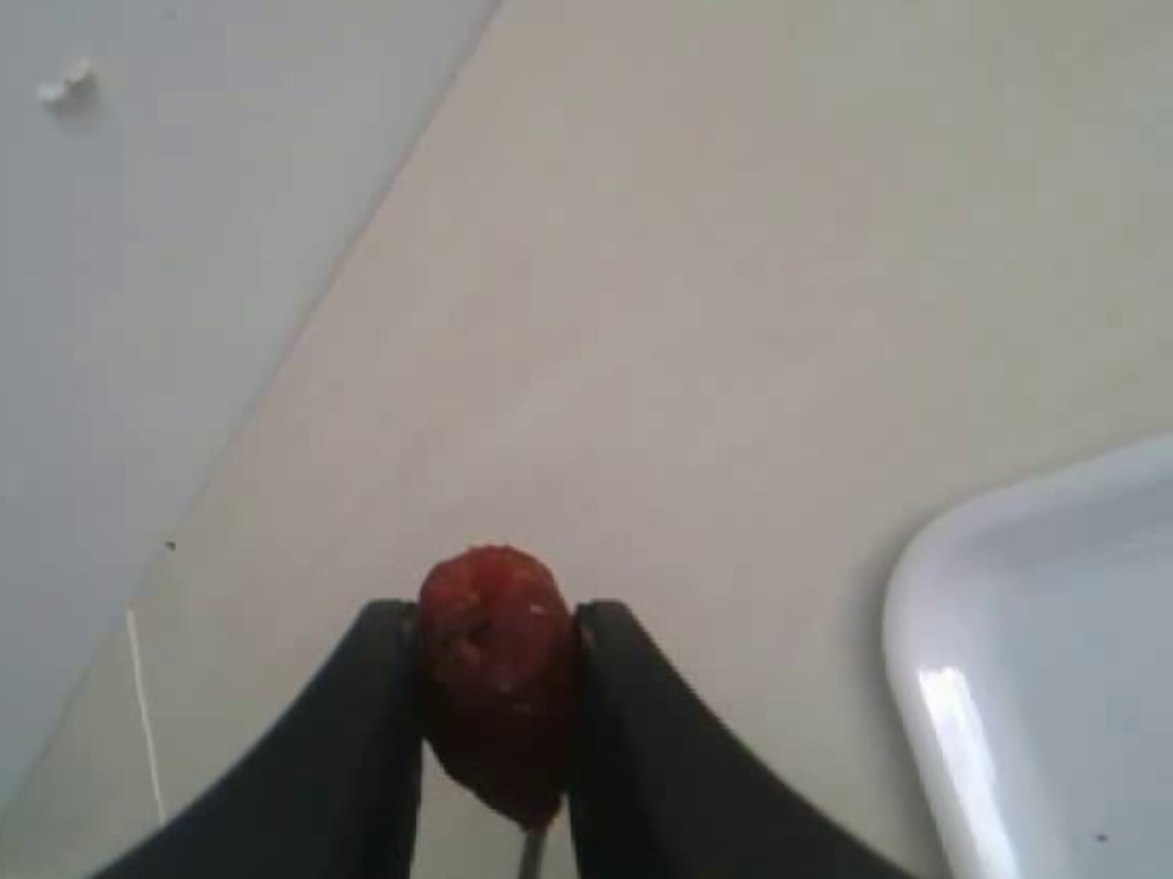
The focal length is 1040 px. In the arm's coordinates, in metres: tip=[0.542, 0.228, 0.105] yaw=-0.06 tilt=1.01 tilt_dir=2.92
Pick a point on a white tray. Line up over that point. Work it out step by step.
White tray: at (1030, 599)
Going straight down, the gripper lands at: (1063, 500)
Offset right in the picture ≈ -0.005 m
Offset up in the picture ≈ -0.021 m
Picture right, in the arm's axes = (cos(yaw), sin(yaw)) = (cos(-0.06), sin(-0.06)) = (0.998, -0.060)
Picture up, in the arm's axes = (-sin(yaw), cos(yaw)) = (0.060, 0.998)
Move = offset right × picture right + offset up × picture up = -0.005 × (0.998, -0.060) + (-0.021) × (0.060, 0.998) = (-0.006, -0.021) m
Goal = tip + move = (0.542, 0.228) + (-0.006, -0.021) = (0.536, 0.207) m
Length of the move = √((-0.006)² + (-0.021)²) = 0.022 m
Lined up before the move (within 0.02 m)? 0.022 ≥ 0.02, so no
